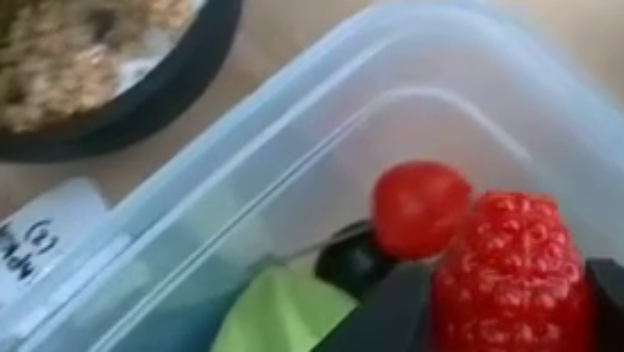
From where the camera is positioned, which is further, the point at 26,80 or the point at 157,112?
the point at 157,112

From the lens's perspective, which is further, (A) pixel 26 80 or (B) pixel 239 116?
(A) pixel 26 80

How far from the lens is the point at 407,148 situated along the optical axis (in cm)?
16.0

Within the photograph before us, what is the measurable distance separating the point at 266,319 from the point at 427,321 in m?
0.080

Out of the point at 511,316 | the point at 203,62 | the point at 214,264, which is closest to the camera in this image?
the point at 511,316

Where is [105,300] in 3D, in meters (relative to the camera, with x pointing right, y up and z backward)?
(-0.033, -0.021, -0.129)

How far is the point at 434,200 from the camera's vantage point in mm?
157

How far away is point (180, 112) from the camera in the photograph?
0.650 feet

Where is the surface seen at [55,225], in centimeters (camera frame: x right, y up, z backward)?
(-6.8, -1.3, -21.3)

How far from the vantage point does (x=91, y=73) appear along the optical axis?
16.6 centimetres

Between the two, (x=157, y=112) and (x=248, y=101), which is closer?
(x=248, y=101)

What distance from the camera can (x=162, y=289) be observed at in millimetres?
142

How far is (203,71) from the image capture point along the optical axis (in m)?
0.186

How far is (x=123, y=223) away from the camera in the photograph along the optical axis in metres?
0.122

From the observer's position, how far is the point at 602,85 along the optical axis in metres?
0.212

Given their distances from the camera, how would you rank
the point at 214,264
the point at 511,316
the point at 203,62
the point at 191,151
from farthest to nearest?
the point at 203,62
the point at 214,264
the point at 191,151
the point at 511,316

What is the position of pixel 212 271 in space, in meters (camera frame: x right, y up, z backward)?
(-0.019, -0.019, -0.153)

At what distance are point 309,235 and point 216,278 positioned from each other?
0.97 inches

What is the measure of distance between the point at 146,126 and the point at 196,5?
3.7 centimetres

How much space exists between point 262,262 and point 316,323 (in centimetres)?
1.9

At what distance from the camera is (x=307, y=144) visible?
142 millimetres

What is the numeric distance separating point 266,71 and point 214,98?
1.7cm

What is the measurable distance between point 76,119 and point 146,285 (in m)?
0.049
